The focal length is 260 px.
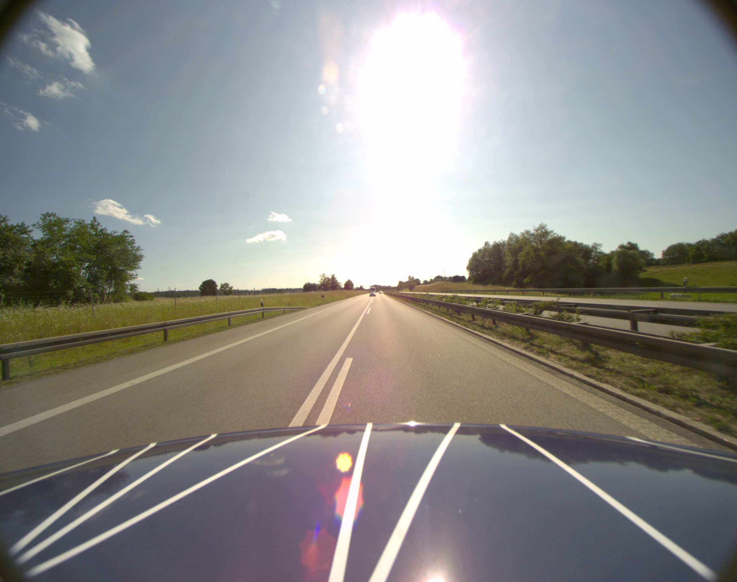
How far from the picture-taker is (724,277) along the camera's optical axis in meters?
76.7

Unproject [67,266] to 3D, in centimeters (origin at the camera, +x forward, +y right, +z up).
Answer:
(3040, -3497, 286)

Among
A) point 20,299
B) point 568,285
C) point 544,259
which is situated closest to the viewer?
point 20,299

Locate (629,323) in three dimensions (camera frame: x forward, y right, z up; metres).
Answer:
(4.97, 5.05, -0.64)

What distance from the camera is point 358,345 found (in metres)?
7.87

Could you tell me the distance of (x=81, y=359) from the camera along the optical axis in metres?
8.28

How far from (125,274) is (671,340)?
186ft

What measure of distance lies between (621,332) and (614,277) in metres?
100.0

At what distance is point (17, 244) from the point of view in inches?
1058

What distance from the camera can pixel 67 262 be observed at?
30.4 meters

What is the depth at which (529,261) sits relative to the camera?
65.8 meters

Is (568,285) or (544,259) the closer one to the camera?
(568,285)

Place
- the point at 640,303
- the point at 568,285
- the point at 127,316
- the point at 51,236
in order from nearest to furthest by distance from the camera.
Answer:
1. the point at 127,316
2. the point at 640,303
3. the point at 51,236
4. the point at 568,285

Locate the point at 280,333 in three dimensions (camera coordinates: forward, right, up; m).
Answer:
(10.99, -3.74, -1.82)

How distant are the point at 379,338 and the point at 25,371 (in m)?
9.68

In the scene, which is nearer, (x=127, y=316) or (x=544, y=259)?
(x=127, y=316)

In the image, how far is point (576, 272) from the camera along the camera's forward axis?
60550 mm

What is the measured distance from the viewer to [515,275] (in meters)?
70.2

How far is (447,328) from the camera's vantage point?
10309 millimetres

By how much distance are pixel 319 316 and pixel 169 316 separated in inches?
351

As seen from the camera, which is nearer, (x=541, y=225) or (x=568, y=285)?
(x=568, y=285)

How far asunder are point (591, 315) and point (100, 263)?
54.5 meters

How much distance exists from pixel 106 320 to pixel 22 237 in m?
28.2
